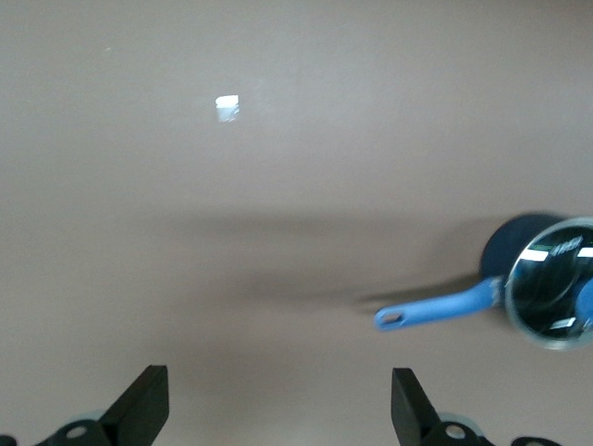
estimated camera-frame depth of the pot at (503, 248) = 19.6 inches.
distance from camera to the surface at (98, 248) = 20.9 inches.
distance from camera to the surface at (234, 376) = 22.6 inches.
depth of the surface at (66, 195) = 20.3 inches.
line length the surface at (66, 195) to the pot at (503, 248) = 23.3 inches.
